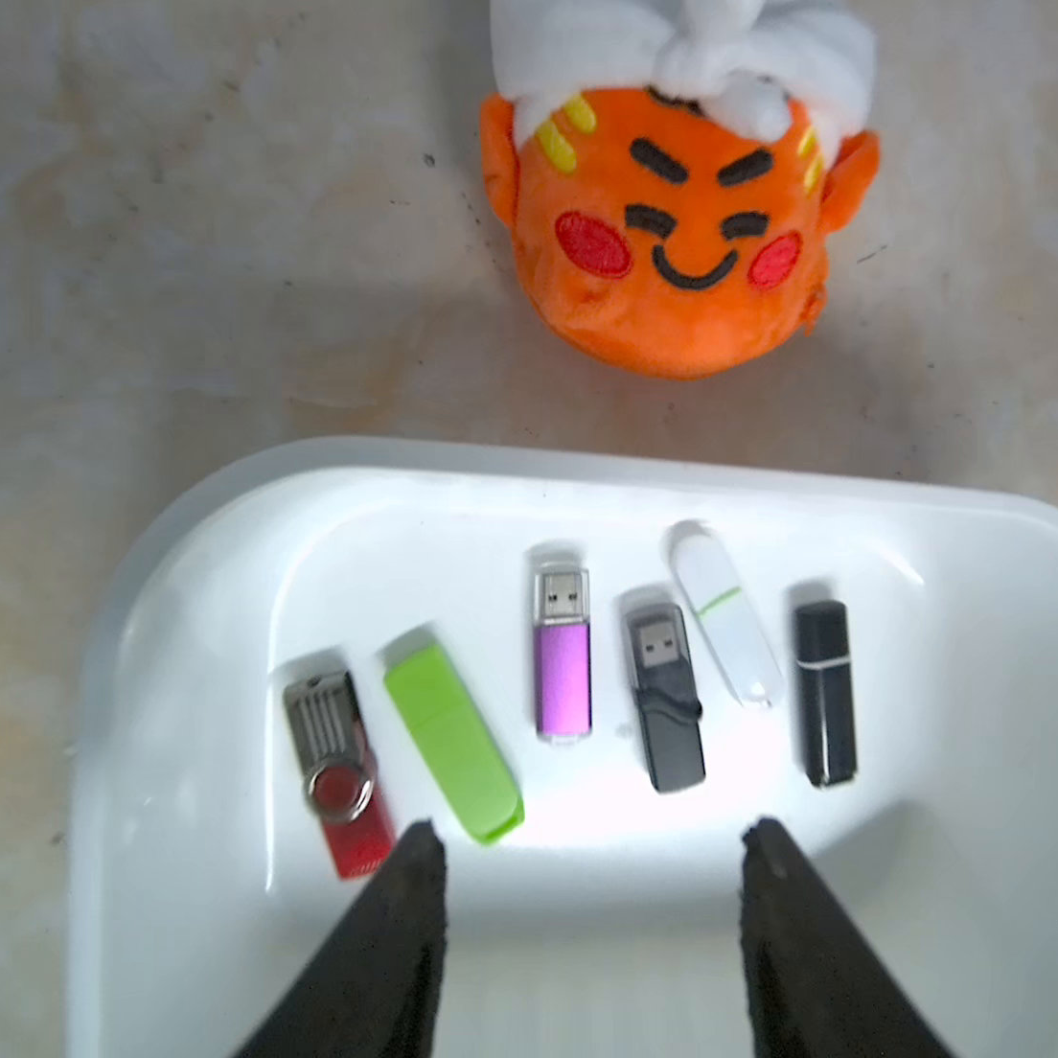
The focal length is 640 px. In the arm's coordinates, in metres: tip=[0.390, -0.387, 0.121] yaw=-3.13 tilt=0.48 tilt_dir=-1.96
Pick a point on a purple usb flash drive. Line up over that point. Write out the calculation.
Purple usb flash drive: at (561, 629)
Spot straight below the gripper: (556, 661)
Offset right in the picture ≈ 0.002 m
Offset up in the picture ≈ 0.009 m
Picture right, in the arm's axes = (cos(yaw), sin(yaw)) = (cos(-3.13), sin(-3.13)) = (-1.000, -0.012)
Picture up, in the arm's axes = (-sin(yaw), cos(yaw)) = (0.012, -1.000)
Move = offset right × picture right + offset up × picture up = 0.002 × (-1.000, -0.012) + 0.009 × (0.012, -1.000) = (-0.002, -0.009) m
New position = tip + move = (0.390, -0.387) + (-0.002, -0.009) = (0.388, -0.396) m
Length of the move = √((-0.002)² + (-0.009)²) = 0.009 m
Lined up already (within 0.02 m)? 0.009 < 0.02, so yes
